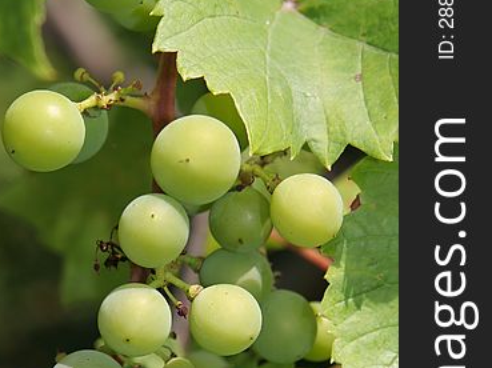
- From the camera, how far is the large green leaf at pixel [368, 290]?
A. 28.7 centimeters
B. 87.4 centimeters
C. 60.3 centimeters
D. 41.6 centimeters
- A
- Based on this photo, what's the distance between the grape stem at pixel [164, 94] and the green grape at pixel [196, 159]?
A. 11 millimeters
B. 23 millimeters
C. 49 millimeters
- B
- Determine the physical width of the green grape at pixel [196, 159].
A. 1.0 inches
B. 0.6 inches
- B
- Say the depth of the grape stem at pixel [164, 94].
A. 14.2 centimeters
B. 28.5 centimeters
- B
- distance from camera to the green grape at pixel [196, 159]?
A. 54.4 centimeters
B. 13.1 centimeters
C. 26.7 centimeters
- C
